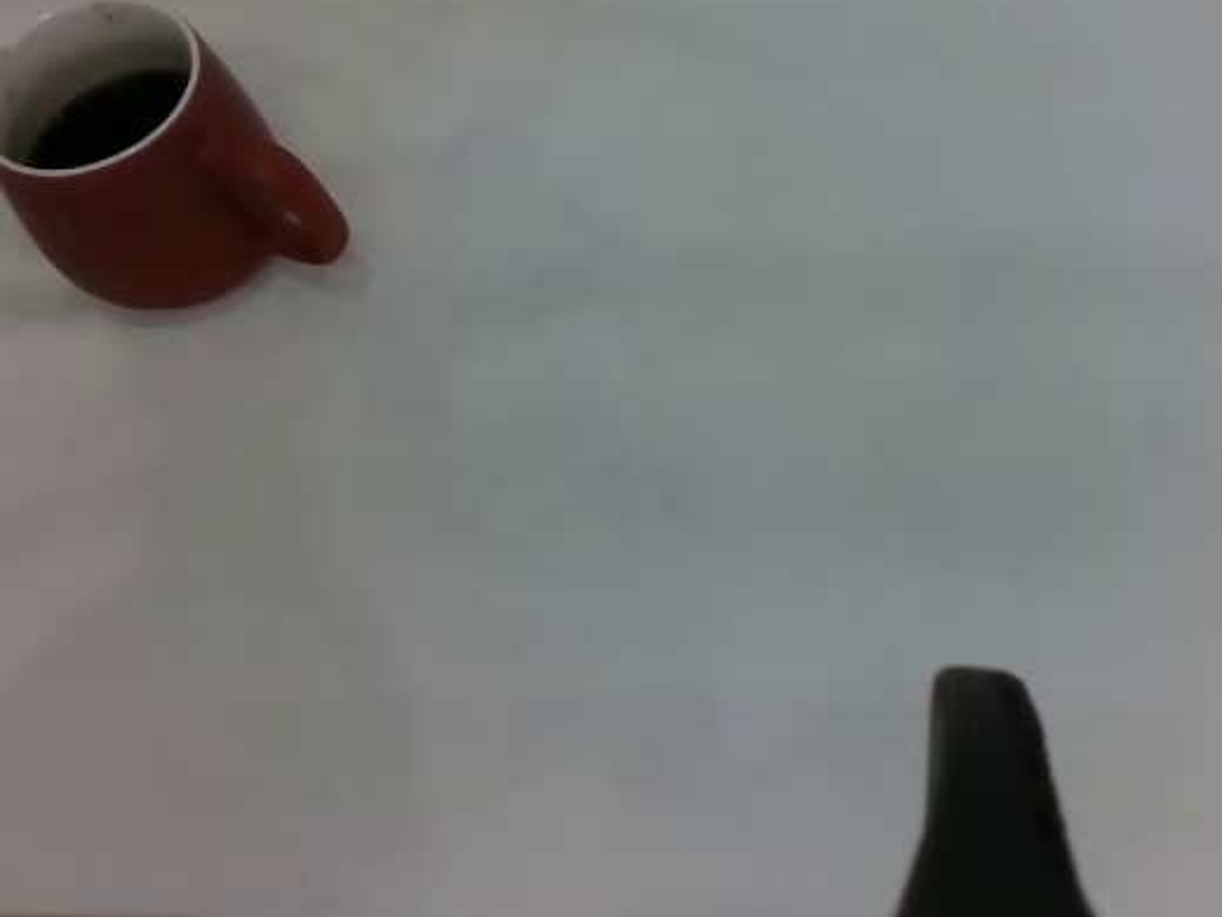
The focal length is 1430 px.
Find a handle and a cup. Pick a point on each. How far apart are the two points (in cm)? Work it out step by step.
Handle: pixel (273, 184), depth ≈ 52.3 cm
Cup: pixel (175, 219), depth ≈ 52.5 cm
Offset in the image plane ≈ 3.9 cm
Depth offset = 52.5 - 52.3 = 0.2 cm
Straight-line distance = √(offset in the image plane² + depth offset²) = √(3.9² + 0.2²) = 3.9 cm
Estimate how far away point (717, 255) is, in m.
0.575
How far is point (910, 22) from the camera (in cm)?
63.3
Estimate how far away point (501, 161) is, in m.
0.599
